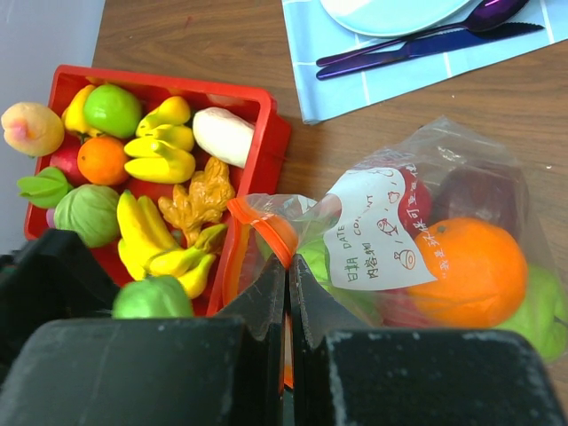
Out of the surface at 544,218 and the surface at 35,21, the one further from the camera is the surface at 35,21.
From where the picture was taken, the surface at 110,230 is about 51 centimetres away.
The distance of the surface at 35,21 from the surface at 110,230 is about 39 centimetres.
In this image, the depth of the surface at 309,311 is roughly 9 centimetres.
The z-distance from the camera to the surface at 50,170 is 53 centimetres.
